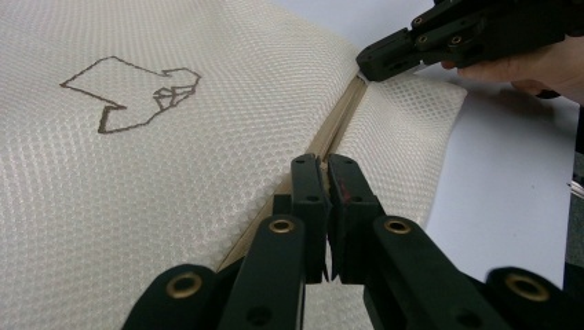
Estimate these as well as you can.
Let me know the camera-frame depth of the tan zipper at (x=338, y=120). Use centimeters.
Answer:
18.6 centimeters
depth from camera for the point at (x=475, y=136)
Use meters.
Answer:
0.230 meters
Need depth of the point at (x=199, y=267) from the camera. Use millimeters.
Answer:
63 millimeters
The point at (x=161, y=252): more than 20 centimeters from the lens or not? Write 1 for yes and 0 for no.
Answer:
0
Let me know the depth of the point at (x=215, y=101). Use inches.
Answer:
7.1 inches
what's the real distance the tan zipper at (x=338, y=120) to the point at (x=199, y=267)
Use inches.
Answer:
5.6 inches
